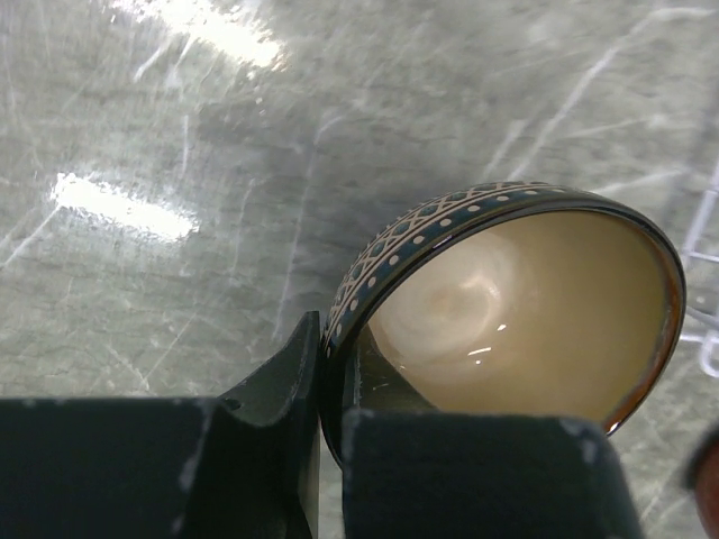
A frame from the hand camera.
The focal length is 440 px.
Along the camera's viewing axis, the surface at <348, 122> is 171 millimeters out.
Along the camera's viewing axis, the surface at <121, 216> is 165 millimeters out.
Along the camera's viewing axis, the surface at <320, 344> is 117 millimeters out.
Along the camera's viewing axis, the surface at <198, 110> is 158 millimeters out.
